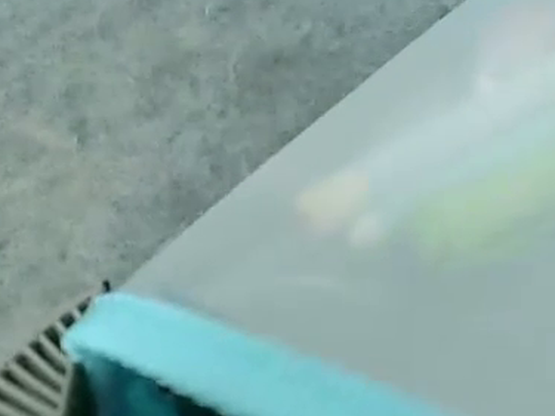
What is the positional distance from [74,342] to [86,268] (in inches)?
3.16

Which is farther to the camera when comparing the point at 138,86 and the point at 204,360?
the point at 138,86

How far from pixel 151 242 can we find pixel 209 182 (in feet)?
0.079

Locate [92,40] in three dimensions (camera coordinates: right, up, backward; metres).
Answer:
(-0.058, 0.052, -0.204)

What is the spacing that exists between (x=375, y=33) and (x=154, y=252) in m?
0.096

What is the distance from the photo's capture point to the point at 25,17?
20.6 cm

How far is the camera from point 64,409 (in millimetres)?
92

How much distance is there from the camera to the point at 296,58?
206 mm

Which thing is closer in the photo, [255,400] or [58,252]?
[255,400]

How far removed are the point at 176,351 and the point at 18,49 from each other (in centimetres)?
14.3

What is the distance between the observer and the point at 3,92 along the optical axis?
0.197 metres

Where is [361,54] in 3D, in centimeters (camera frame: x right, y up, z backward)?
(2.5, 4.7, -20.8)

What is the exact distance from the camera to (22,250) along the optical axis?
0.182m

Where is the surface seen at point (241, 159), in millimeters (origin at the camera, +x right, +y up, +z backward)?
(-10, 14, -194)

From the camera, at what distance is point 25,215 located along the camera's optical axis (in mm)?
186

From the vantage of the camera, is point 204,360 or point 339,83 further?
point 339,83

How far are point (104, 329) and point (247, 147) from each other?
0.101 m

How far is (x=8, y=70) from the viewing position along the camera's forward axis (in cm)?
19.9

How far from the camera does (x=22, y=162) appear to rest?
0.190 meters

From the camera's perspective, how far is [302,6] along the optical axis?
213 mm

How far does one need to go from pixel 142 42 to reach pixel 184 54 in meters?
0.014
